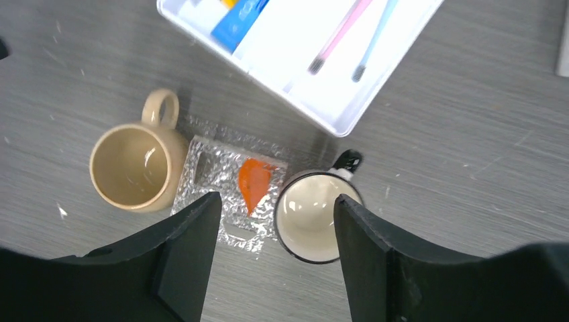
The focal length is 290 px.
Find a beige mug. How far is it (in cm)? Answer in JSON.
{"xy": [139, 153], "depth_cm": 34.7}
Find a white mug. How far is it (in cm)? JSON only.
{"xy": [304, 231], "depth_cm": 29.8}
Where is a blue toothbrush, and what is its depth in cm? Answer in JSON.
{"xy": [386, 16], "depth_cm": 36.3}
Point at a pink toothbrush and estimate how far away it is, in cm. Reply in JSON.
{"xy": [338, 33], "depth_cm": 36.6}
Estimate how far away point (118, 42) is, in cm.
37.7
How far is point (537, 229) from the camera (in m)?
0.37
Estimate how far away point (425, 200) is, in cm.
37.3
